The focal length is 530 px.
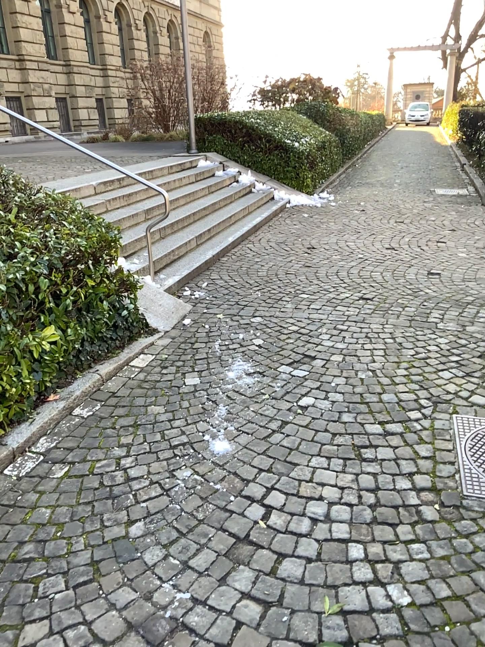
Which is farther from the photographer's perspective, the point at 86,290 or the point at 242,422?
the point at 86,290

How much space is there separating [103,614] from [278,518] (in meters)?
0.77

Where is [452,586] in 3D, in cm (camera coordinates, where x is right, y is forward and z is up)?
(75, 191, -97)

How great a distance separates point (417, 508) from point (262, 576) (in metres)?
0.75

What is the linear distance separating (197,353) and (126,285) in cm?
76

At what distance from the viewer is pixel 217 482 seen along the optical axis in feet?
8.21

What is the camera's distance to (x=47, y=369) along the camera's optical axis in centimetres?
320

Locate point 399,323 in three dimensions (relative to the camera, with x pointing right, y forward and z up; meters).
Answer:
(1.26, 4.28, -0.06)

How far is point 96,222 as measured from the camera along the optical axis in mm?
4012

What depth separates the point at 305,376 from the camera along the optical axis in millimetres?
3492

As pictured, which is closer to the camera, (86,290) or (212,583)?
(212,583)

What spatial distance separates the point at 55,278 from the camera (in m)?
3.40

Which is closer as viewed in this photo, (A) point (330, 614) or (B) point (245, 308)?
(A) point (330, 614)

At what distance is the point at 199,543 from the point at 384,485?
2.89 feet

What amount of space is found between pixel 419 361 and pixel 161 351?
183 cm

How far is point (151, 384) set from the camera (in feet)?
11.5

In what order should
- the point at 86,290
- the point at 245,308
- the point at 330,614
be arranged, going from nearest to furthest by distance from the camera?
the point at 330,614 < the point at 86,290 < the point at 245,308

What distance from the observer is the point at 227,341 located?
162 inches

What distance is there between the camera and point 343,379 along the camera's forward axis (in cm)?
344

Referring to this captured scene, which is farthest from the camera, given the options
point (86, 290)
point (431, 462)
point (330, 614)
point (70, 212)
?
point (70, 212)

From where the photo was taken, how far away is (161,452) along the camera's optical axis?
2.78 meters

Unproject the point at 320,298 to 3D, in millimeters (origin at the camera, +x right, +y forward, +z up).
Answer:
(729, 4910, 167)

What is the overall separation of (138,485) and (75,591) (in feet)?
2.03
